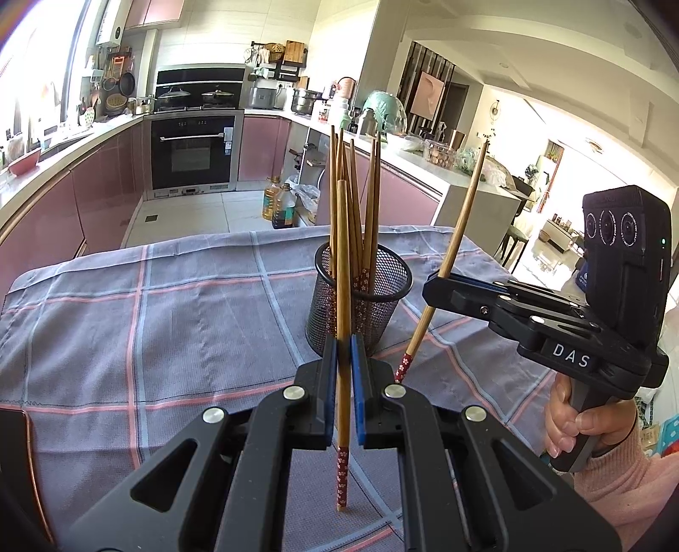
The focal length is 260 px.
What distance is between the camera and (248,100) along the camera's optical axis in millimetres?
1967

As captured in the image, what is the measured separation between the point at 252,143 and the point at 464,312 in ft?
7.864

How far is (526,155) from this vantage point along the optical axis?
14.622 ft

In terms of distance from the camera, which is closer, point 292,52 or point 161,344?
point 161,344

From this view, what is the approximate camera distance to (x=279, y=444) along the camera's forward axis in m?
0.056

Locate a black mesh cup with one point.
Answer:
[360,297]

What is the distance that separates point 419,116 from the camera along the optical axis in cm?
320.6

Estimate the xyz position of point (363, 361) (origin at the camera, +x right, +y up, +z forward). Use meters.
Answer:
(0.008, -0.033, 0.096)

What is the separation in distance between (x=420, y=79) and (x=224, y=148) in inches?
110.07

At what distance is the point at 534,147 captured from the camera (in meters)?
4.389

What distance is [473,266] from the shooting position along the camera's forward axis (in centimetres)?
48.5

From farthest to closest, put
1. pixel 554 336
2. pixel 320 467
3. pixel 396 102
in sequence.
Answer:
pixel 396 102, pixel 320 467, pixel 554 336

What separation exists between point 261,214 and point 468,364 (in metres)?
1.979

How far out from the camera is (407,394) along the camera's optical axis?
7.6cm

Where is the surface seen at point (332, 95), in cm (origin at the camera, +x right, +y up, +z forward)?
(-7.1, 133.3, 161.6)

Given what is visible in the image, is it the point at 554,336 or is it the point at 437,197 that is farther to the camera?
the point at 437,197

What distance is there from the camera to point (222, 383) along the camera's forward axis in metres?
0.203

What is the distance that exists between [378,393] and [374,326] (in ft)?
0.492
